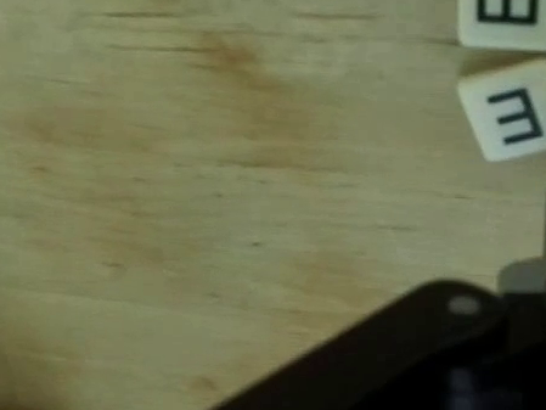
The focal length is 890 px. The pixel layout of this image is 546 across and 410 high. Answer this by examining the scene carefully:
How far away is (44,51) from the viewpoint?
0.667ft

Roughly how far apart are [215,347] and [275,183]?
0.058 meters

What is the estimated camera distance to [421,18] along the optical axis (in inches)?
6.59

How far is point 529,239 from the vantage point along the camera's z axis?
18.7cm

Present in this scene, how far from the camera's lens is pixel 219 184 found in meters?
0.208

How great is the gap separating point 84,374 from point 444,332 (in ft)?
0.560

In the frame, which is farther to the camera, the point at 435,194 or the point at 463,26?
the point at 435,194

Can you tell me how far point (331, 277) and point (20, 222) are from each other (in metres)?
0.081

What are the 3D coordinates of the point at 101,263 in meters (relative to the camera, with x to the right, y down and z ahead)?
(-0.042, 0.014, 0.236)

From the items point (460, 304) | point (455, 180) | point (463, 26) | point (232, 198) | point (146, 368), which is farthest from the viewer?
point (146, 368)

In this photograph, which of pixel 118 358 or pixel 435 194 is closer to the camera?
pixel 435 194

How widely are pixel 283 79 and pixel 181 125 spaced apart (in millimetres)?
28

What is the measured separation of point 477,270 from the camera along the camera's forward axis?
0.197 m

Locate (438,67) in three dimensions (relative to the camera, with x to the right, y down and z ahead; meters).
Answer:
(0.032, -0.027, 0.172)

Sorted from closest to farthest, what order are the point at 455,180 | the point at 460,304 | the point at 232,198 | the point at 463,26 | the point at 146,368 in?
the point at 460,304
the point at 463,26
the point at 455,180
the point at 232,198
the point at 146,368

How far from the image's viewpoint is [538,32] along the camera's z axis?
156mm

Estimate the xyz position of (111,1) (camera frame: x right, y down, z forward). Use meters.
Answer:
(-0.033, -0.042, 0.190)

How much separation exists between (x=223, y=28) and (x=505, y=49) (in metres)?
0.058

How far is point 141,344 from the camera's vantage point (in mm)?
249

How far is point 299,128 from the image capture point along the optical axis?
191 millimetres

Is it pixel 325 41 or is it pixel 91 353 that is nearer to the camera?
pixel 325 41

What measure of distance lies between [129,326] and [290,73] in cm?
9.4

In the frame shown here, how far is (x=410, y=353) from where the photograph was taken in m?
0.109
